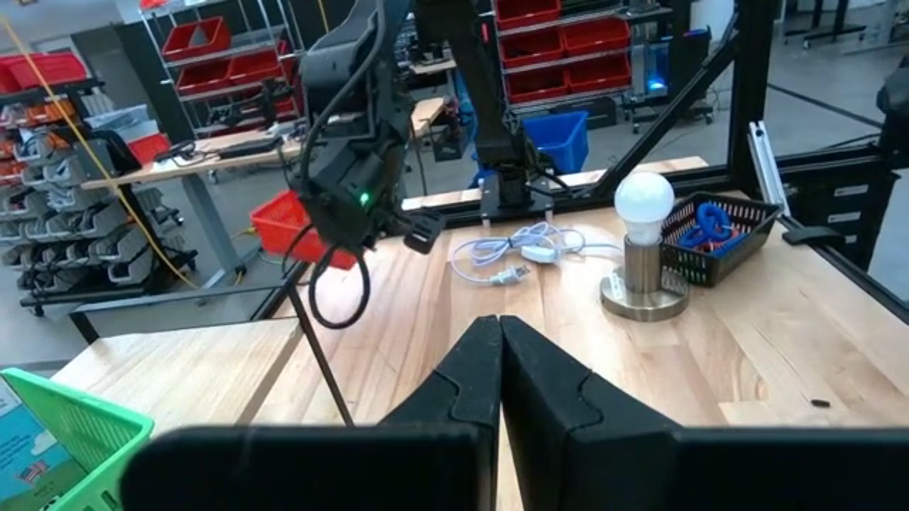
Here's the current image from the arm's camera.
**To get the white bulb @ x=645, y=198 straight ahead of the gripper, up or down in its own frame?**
down

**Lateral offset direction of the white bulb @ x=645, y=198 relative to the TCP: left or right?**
right

